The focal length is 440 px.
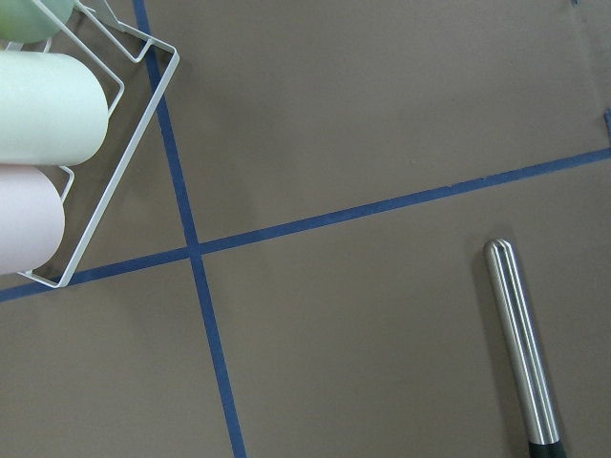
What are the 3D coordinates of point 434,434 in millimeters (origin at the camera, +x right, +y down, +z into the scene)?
(111, 175, 381)

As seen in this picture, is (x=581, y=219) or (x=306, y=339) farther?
(x=581, y=219)

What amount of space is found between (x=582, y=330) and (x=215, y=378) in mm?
327

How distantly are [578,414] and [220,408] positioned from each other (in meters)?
0.313

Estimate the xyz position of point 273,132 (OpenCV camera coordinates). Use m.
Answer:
(-0.029, -0.088, 0.394)

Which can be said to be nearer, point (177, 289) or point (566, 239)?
point (177, 289)

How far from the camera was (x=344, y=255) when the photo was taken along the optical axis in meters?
0.389

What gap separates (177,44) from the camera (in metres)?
0.395

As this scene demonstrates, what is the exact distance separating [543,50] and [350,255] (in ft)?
0.878

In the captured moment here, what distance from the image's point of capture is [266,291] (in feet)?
1.255

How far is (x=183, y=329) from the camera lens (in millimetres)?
375

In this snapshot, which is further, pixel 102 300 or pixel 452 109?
pixel 452 109

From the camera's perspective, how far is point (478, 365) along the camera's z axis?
0.388 metres

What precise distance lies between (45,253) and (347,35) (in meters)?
0.306

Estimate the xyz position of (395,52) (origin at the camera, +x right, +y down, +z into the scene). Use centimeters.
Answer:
(8.2, -16.4, 40.7)

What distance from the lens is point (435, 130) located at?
0.404 m

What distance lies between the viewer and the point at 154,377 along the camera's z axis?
1.215ft

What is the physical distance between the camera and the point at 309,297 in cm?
38.4

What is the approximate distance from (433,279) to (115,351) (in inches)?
10.96

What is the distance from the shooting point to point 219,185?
38.7 cm
